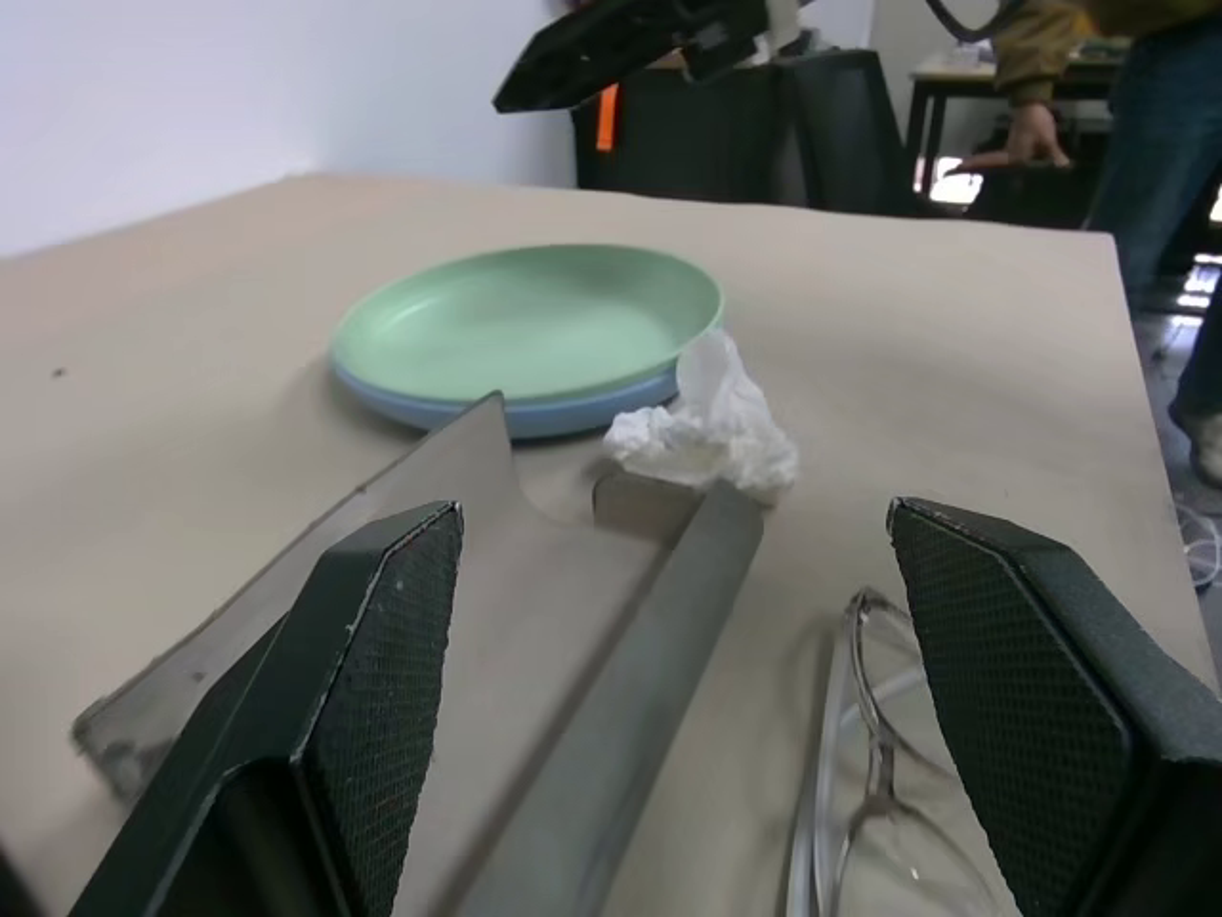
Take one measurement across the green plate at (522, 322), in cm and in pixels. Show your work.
True size ≈ 19.8 cm
Opposite edges: (337, 332), (720, 313)
Apparent size = √((720 − 337)² + (332 − 313)²) = 383 px
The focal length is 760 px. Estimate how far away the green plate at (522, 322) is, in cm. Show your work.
Depth = focal length × true size ÷ apparent size = 760 × 19.8 ÷ 383 = 39.3 cm
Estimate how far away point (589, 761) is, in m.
0.175
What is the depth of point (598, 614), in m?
0.240
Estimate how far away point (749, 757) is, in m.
0.188
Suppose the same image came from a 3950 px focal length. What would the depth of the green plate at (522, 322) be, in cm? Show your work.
Depth = focal length × true size ÷ apparent size = 3950 × 19.8 ÷ 383 = 204.2 cm
